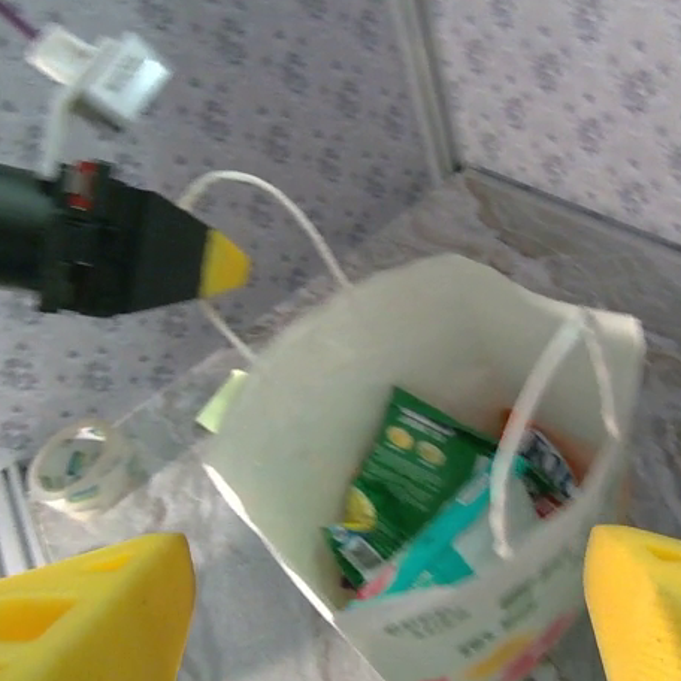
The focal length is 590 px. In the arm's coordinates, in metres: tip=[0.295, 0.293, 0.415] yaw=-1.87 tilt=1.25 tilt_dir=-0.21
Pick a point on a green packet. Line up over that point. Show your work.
Green packet: pixel (426, 454)
Spot straight below the gripper: below the picture
Offset right in the picture ≈ -0.035 m
Offset up in the picture ≈ 0.183 m
Picture right, in the arm's axes = (cos(yaw), sin(yaw)) = (cos(-1.87), sin(-1.87)) = (-0.295, -0.956)
Picture up, in the arm's axes = (-sin(yaw), cos(yaw)) = (0.956, -0.295)
Move = offset right × picture right + offset up × picture up = -0.035 × (-0.295, -0.956) + 0.183 × (0.956, -0.295) = (0.185, -0.021) m
New position = tip + move = (0.295, 0.293) + (0.185, -0.021) = (0.480, 0.272) m
Distance to move = √(0.185² + (-0.021)²) = 0.186 m
Lined up already (within 0.02 m)? 0.186 ≥ 0.02, so no
